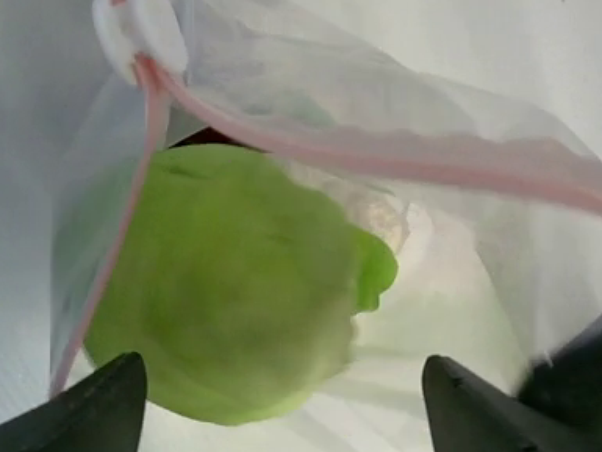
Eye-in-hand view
(1) If I'm looking through this camera, how far away is point (452,444)? No need to be exact. Answer in a sentence.
Solution: In camera coordinates, point (452,444) has a depth of 12 cm.
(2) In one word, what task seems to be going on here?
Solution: Bagging
(3) The pale green cabbage at (224,285) or point (455,312): which one is nearer the camera? Answer in a sentence.
Solution: Of the pale green cabbage at (224,285) and point (455,312), nearest the camera position is the pale green cabbage at (224,285).
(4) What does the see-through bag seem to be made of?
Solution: Clear plastic
(5) Say whether point (30,85) is located less than 10 cm from the camera that shot this. Return a boolean.
Solution: false
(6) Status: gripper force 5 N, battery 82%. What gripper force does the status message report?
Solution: The reported gripper force is 5 N.
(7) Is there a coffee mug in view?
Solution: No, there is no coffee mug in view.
